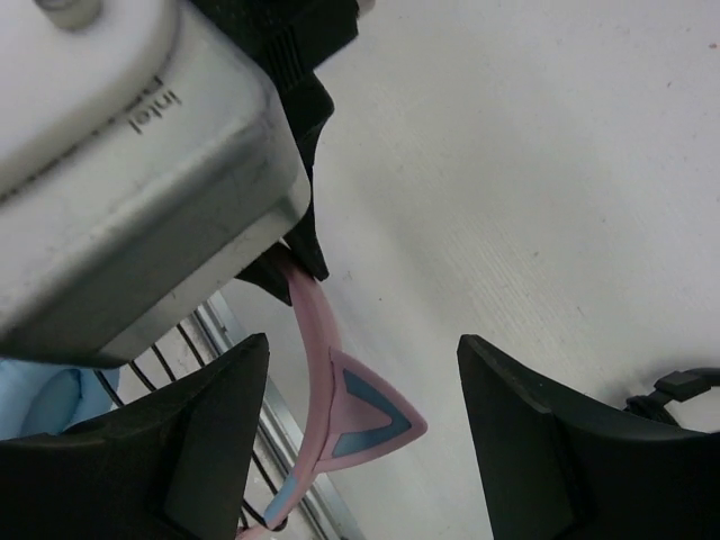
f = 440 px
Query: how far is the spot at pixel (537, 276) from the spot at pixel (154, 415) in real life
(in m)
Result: 0.361
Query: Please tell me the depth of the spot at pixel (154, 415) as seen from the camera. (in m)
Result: 0.082
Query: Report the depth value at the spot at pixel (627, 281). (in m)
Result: 0.377
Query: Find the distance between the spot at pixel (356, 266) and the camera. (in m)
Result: 0.412
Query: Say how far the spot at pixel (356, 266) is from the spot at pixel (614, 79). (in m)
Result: 0.282
